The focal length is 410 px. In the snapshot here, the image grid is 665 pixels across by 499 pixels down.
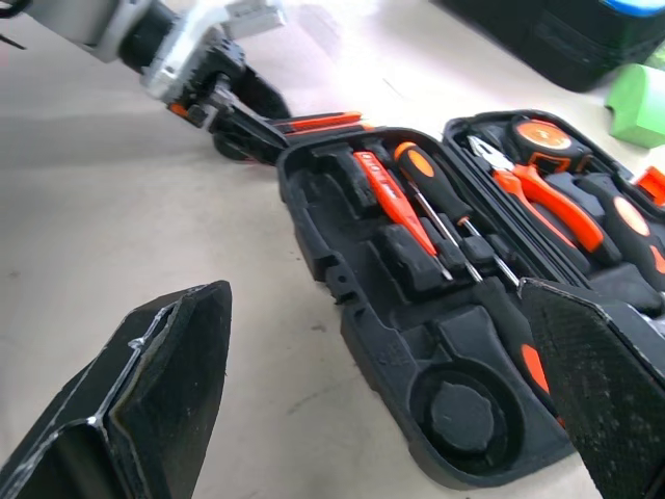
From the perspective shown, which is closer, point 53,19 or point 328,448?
point 328,448

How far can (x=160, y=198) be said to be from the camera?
11.32 inches

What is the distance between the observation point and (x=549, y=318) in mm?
89

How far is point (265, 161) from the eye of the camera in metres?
0.317

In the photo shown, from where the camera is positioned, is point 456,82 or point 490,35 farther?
point 490,35

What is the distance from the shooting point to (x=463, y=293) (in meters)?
0.258

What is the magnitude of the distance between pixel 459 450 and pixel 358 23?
48.6 cm

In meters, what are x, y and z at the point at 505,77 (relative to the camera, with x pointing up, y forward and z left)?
(0.205, 0.471, -0.209)

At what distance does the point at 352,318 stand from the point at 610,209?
0.232 metres

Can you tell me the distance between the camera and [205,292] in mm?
86

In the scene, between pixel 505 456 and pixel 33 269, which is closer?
pixel 505 456

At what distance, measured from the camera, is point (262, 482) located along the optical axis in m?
0.189

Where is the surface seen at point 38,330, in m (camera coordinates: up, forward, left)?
(-0.041, 0.220, 0.155)

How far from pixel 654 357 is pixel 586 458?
0.027m

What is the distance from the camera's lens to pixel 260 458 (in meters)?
0.195

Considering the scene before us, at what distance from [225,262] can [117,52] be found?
0.172 metres

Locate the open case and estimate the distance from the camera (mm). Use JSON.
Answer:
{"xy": [364, 342], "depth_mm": 218}

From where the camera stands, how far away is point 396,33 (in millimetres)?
497
